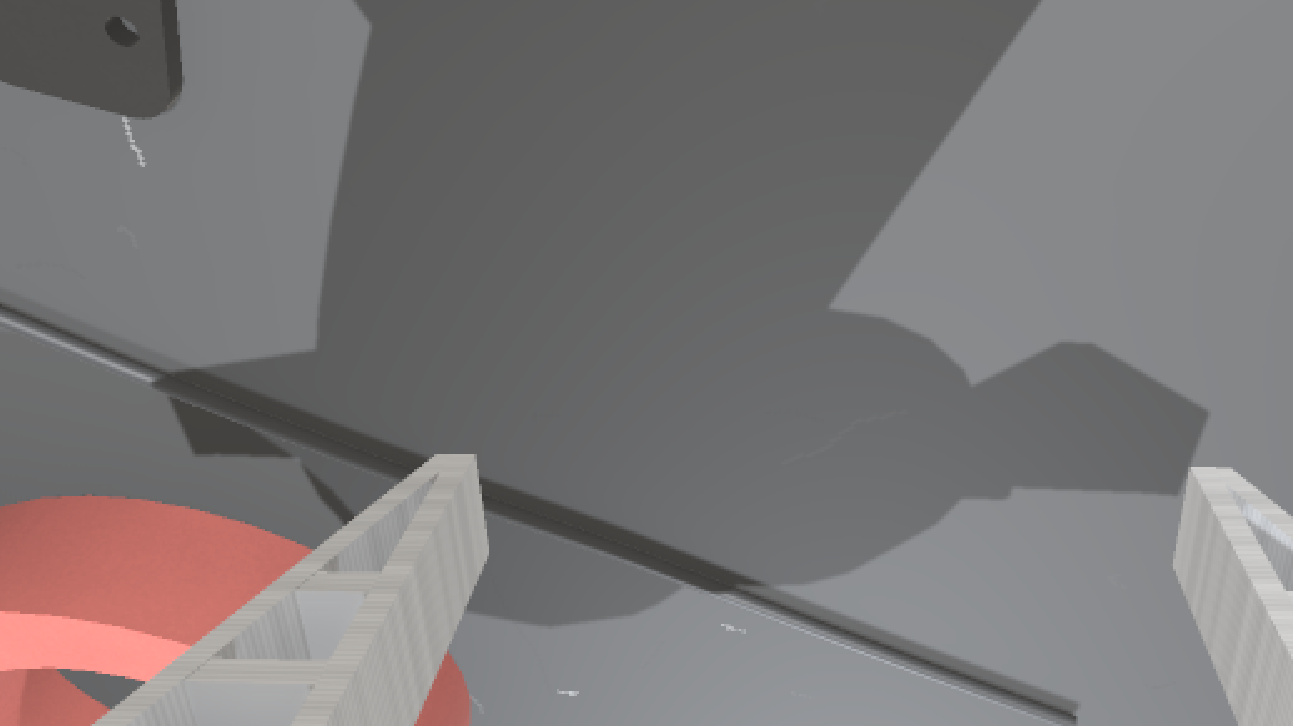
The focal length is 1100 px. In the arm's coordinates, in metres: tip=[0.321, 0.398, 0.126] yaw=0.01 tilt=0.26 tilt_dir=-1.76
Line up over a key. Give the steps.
Key: at (83, 6)
Going straight down, the gripper lands at: (845, 285)
Offset right in the picture ≈ -0.090 m
Offset up in the picture ≈ 0.041 m
Picture right, in the arm's axes = (cos(yaw), sin(yaw)) = (cos(0.01), sin(0.01)) = (1.000, 0.010)
Picture up, in the arm's axes = (-sin(yaw), cos(yaw)) = (-0.010, 1.000)
Move = offset right · picture right + offset up · picture up = -0.090 · (1.000, 0.010) + 0.041 · (-0.010, 1.000) = (-0.090, 0.040) m
Target = tip + move = (0.321, 0.398) + (-0.090, 0.040) = (0.231, 0.438) m
Distance to move = √((-0.090)² + 0.040²) = 0.098 m
Lined up before moving (within 0.02 m)? 0.098 ≥ 0.02, so no
